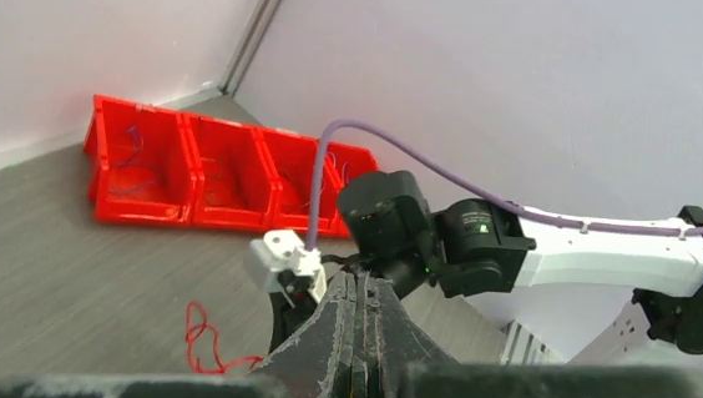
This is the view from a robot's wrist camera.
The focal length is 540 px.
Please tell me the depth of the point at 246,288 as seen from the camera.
Somewhere near 75.4 cm.

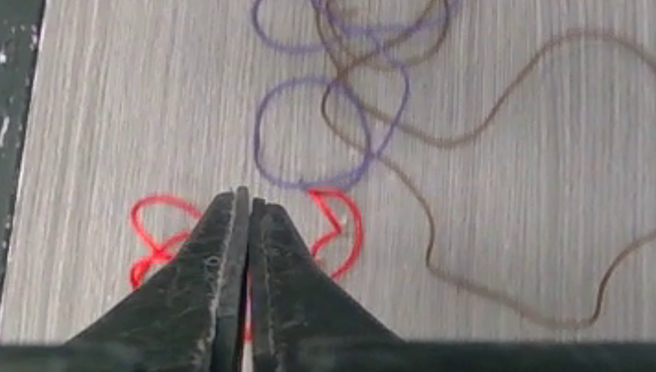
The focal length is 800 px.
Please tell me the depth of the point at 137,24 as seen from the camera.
Somewhere near 41.7 cm.

